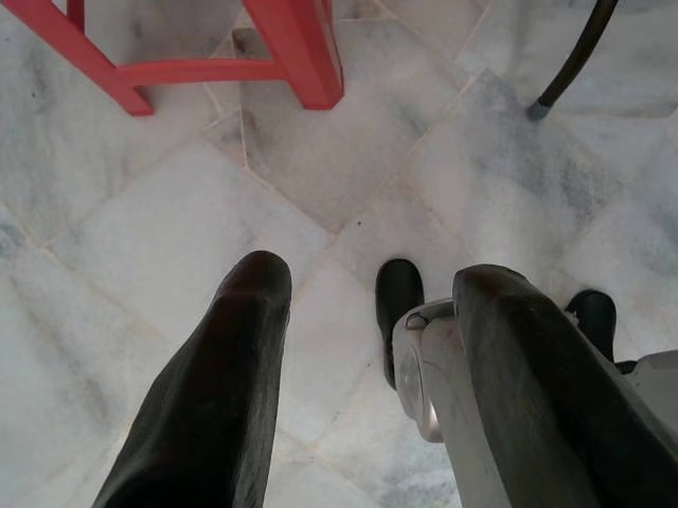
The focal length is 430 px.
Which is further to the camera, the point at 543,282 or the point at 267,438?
the point at 543,282

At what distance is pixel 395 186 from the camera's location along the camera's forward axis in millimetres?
631

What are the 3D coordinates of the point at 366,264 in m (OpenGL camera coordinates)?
(0.036, -0.013, -0.637)

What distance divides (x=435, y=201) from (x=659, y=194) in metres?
0.322

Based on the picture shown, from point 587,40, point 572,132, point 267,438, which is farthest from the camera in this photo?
point 572,132

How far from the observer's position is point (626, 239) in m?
0.623

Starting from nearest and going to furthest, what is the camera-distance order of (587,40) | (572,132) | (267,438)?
(267,438) < (587,40) < (572,132)

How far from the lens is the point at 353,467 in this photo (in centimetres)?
64.2

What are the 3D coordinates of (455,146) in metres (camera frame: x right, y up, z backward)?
(0.166, 0.159, -0.629)

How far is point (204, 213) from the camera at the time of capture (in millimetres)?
644

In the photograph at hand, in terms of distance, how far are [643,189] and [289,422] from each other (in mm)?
621

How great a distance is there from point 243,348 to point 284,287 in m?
0.029

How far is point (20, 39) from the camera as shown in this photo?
0.642 metres

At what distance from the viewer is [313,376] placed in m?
0.643

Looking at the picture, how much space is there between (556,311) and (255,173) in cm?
59.9

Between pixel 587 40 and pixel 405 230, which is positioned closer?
pixel 587 40

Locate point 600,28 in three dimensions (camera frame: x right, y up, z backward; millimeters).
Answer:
(291, 256, -482)

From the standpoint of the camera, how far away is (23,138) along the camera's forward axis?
0.650 meters

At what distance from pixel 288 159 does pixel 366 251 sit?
0.177 m

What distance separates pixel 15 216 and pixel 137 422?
76.7 centimetres

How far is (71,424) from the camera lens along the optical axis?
67.1 cm

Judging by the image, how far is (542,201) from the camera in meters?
0.626
